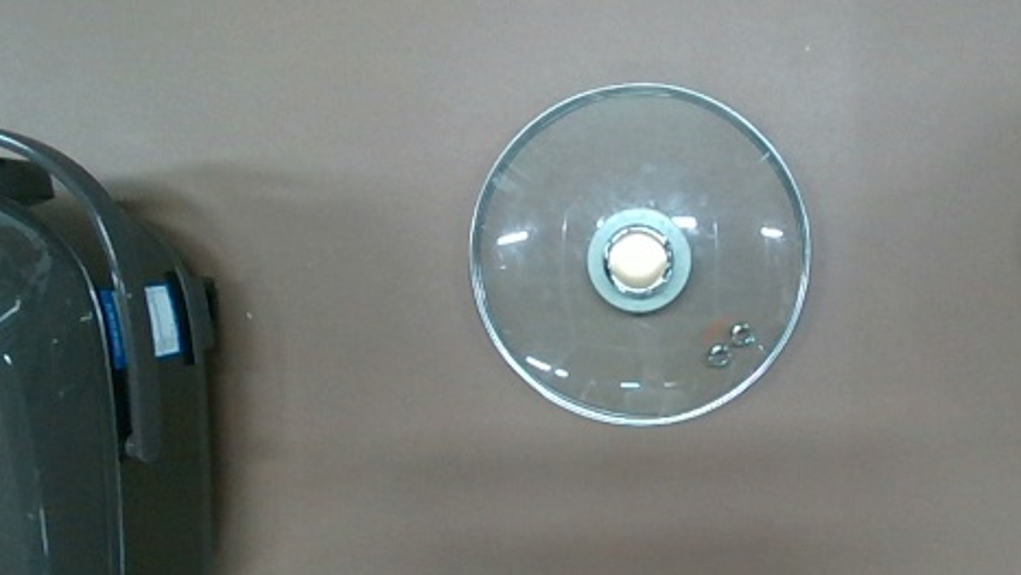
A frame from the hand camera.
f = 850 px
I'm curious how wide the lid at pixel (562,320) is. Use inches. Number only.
9.4
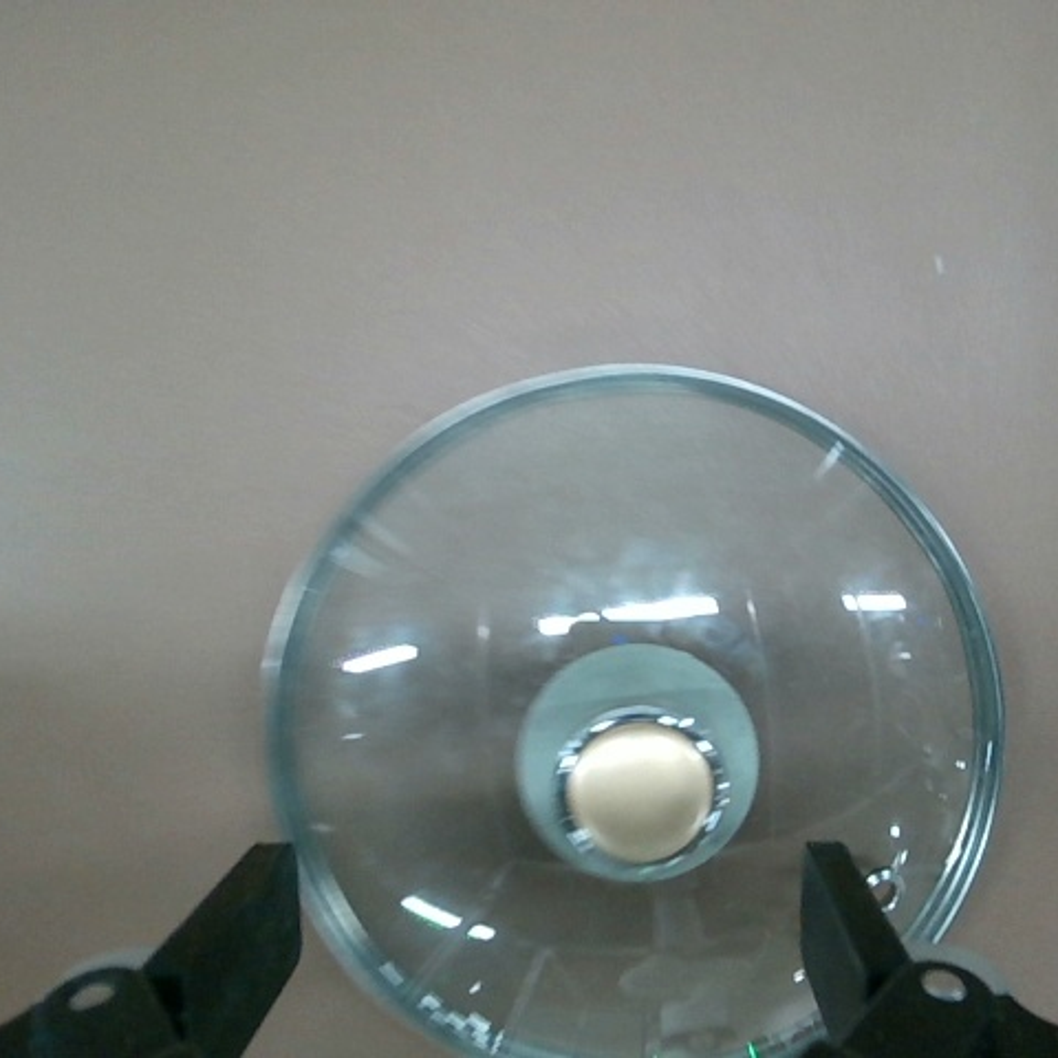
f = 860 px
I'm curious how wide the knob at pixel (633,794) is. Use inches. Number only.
1.5
